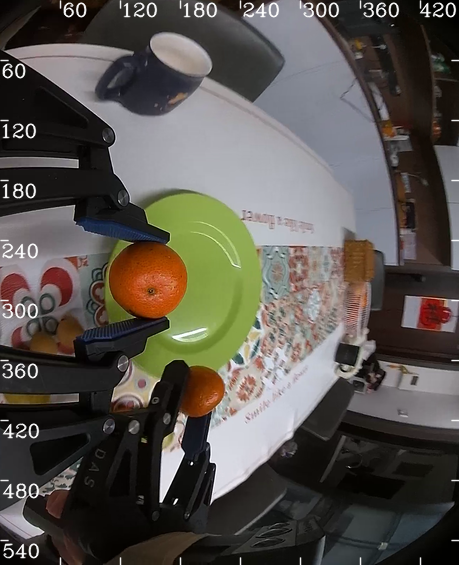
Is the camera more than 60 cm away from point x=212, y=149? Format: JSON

{"result": false}

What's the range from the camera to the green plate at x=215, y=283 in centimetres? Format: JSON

{"result_cm": 28.3}

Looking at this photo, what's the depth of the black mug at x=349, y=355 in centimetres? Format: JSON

{"result_cm": 71.0}

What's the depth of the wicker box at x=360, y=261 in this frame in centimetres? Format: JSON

{"result_cm": 67.4}

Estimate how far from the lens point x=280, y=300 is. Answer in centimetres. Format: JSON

{"result_cm": 40.7}

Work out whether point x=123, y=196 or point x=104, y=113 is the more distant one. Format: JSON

{"result": "point x=104, y=113"}

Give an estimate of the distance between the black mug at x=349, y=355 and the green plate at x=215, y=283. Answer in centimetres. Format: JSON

{"result_cm": 73.3}

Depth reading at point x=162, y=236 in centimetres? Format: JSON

{"result_cm": 10.2}

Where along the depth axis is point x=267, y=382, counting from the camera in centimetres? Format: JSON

{"result_cm": 40.2}

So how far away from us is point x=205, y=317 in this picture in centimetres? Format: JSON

{"result_cm": 27.5}

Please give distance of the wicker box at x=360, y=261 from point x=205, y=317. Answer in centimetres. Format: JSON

{"result_cm": 67.8}

